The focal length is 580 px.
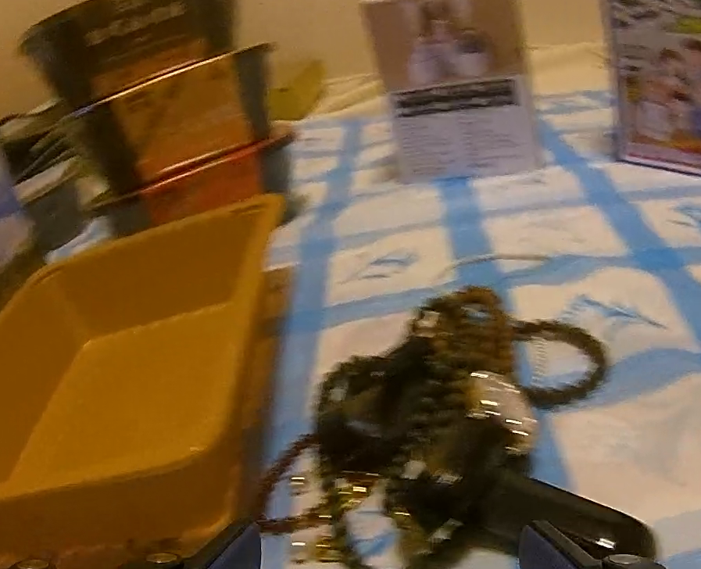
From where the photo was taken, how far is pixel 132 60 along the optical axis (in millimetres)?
457

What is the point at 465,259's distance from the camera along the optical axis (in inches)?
15.80

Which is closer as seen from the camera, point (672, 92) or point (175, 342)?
point (175, 342)

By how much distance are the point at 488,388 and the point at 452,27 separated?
390 millimetres

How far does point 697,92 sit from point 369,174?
35.1 centimetres

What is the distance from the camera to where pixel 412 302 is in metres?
0.37

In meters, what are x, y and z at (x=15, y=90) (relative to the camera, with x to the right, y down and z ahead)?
(-0.904, -0.565, 1.342)

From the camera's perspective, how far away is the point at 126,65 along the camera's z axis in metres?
0.46

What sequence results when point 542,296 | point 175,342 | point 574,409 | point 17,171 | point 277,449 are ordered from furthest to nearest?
point 17,171 → point 175,342 → point 542,296 → point 277,449 → point 574,409

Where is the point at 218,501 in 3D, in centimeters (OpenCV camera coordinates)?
(-5.3, 8.3, 21.3)

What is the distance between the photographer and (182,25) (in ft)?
1.52

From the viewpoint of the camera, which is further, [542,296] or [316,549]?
[542,296]

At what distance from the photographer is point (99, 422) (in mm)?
341

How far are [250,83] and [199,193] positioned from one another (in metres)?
0.11

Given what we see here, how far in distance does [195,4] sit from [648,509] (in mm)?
499

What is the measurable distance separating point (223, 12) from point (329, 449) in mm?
414

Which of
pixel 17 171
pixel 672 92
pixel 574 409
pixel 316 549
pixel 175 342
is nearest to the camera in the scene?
pixel 316 549

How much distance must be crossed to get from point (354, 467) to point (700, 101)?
42.7 centimetres

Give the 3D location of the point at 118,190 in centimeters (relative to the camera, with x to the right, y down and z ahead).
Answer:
(-21.3, -9.3, 50.8)

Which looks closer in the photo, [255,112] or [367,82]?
[255,112]

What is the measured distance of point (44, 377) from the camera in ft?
1.24

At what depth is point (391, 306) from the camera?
0.37 meters

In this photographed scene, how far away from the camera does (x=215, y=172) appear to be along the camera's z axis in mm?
512
